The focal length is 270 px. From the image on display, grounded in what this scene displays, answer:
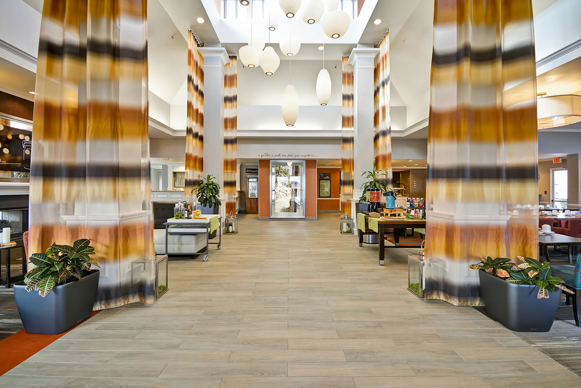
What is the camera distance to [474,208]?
2.87 metres

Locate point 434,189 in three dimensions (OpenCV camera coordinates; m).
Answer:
(1.65, -0.05, 3.11)

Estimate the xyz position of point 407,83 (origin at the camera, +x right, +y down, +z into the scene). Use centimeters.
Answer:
(426, -402, 987)

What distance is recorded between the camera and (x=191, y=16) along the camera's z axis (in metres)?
6.18

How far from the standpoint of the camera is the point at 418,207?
16.4ft

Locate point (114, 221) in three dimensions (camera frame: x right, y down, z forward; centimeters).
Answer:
(-180, 29, 278)

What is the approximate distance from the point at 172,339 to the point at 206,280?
1.55m

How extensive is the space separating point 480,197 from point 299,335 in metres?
2.33

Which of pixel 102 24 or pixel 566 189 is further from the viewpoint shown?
pixel 566 189

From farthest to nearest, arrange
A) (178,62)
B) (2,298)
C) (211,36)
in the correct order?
(178,62) > (211,36) > (2,298)

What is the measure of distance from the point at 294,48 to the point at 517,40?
439 centimetres

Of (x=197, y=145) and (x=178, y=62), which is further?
(x=178, y=62)

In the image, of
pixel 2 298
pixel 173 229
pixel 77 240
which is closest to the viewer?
pixel 77 240

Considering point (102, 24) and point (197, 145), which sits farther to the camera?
point (197, 145)

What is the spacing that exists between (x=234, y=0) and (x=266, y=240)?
278 inches

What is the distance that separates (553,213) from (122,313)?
26.5 feet

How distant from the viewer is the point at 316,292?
10.7 ft

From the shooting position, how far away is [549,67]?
4.20 metres

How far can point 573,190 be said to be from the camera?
921cm

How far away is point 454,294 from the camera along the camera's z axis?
287 centimetres

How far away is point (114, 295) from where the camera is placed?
2.79m

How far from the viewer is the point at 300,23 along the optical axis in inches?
307

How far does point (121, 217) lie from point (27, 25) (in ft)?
11.8
